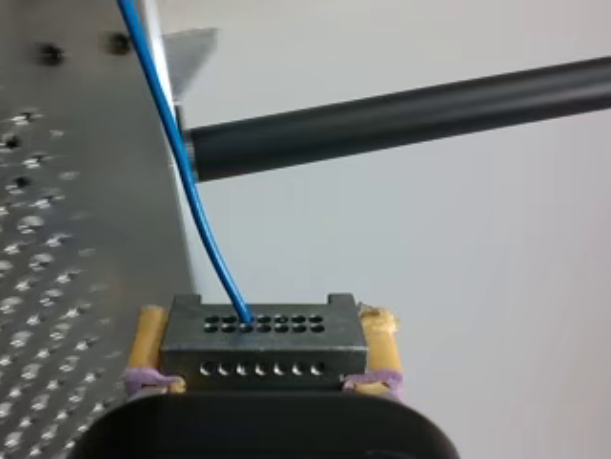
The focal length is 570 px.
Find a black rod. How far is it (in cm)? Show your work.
Pixel: (243, 148)
Edges: (423, 88), (432, 139)
Size in the image = √((432 - 423)² + (139 - 88)²) = 52 px
True size ≈ 2.9 cm
Distance from the camera = focal length · true size / size in the image = 570 · 2.9 / 52 = 31.8 cm
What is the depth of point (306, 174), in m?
0.348
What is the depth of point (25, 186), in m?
0.276
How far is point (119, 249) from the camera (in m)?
0.292
